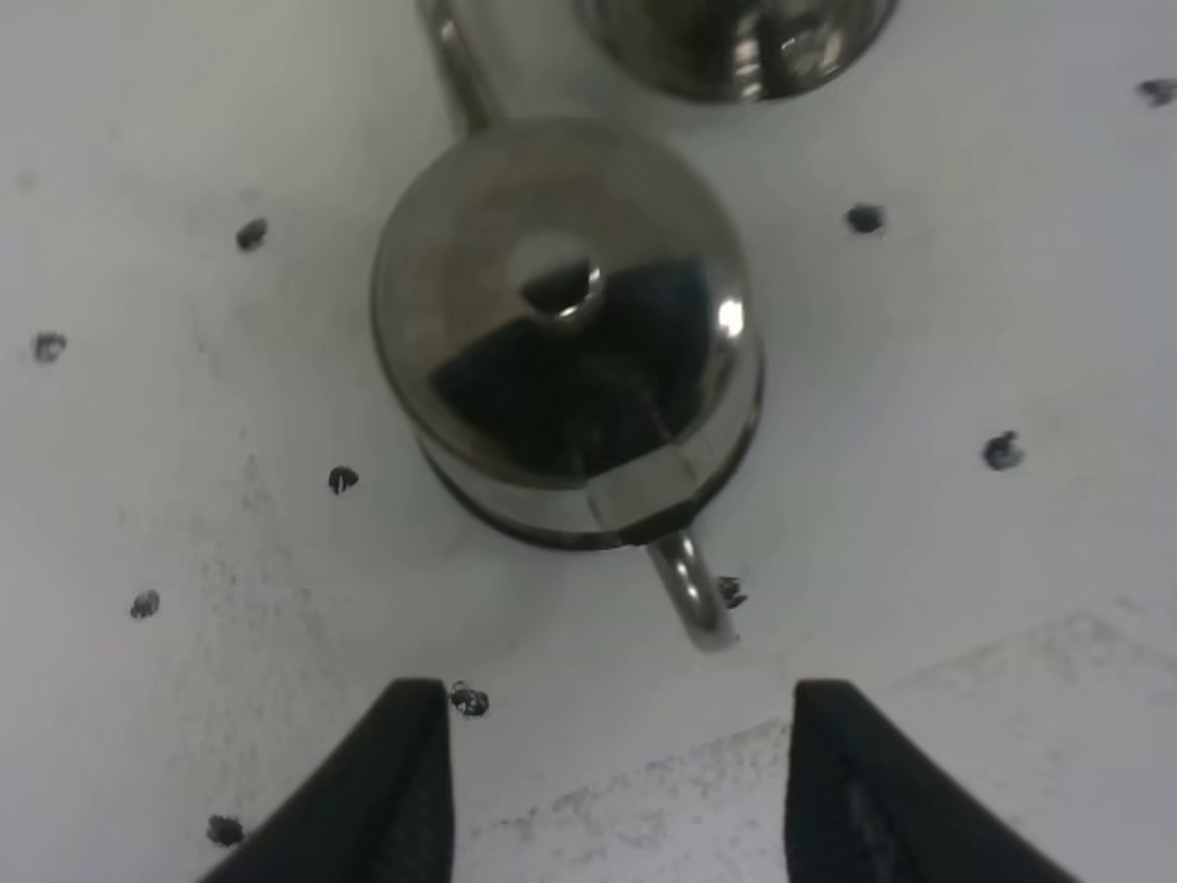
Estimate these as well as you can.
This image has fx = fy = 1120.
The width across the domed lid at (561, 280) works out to 7 cm.
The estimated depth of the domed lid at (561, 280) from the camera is 21 cm.
